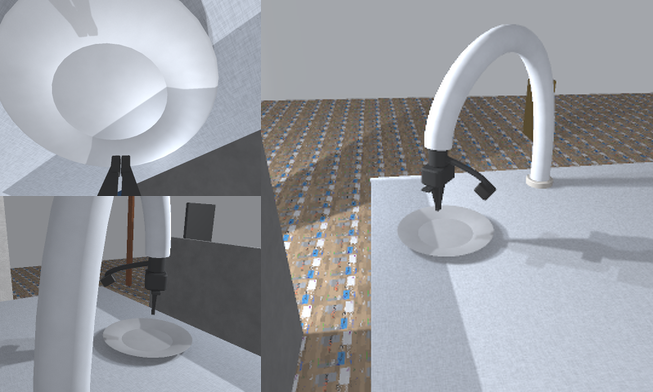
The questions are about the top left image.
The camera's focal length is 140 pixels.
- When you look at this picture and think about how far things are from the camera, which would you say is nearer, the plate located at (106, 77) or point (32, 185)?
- The plate located at (106, 77).
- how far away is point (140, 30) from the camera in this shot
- Approximately 133 mm.
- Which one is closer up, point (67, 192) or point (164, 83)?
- Point (164, 83).
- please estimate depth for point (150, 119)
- Approximately 202 mm.
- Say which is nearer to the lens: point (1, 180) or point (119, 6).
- Point (119, 6).
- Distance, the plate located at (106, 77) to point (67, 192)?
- Approximately 305 mm.
